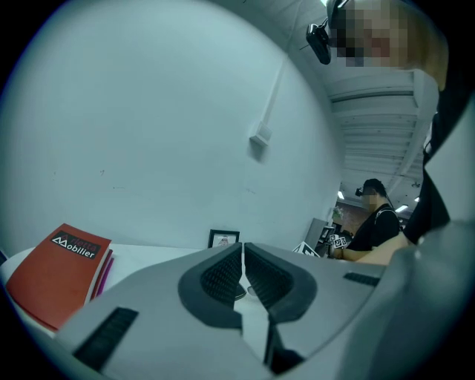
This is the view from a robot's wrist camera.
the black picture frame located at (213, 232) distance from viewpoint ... 45.5 cm
